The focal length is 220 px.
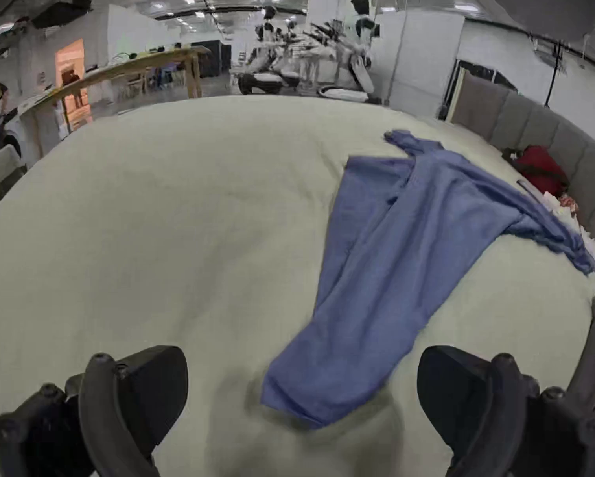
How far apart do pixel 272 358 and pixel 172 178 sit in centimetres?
25.3

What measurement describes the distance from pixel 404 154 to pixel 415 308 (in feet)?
1.210

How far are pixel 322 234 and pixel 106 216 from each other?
0.242 m

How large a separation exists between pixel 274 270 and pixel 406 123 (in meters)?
0.778

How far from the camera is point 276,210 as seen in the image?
0.220m

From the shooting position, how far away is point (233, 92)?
3254 mm

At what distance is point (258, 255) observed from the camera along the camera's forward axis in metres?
0.174

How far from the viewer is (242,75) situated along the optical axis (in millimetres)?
2810

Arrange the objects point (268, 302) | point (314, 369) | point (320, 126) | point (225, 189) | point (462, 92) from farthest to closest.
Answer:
1. point (462, 92)
2. point (320, 126)
3. point (225, 189)
4. point (268, 302)
5. point (314, 369)

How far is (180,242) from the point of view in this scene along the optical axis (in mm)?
177

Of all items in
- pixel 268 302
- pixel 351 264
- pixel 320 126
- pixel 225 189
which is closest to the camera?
pixel 268 302

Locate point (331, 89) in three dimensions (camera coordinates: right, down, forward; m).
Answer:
(0.368, -1.669, 2.136)

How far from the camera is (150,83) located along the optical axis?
4.016 metres

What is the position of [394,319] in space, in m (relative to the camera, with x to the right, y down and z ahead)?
(0.066, 0.055, 0.137)

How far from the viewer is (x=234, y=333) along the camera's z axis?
12.4 centimetres

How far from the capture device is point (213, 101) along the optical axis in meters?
0.690

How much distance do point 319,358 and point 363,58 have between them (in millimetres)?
2789

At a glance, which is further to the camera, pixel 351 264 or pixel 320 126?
pixel 320 126

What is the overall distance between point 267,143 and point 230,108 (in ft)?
1.142

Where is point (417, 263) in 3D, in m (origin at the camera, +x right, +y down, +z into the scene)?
(0.102, 0.021, 0.173)

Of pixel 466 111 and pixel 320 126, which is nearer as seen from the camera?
pixel 320 126

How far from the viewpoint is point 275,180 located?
0.870ft

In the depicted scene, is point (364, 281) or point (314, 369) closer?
point (314, 369)
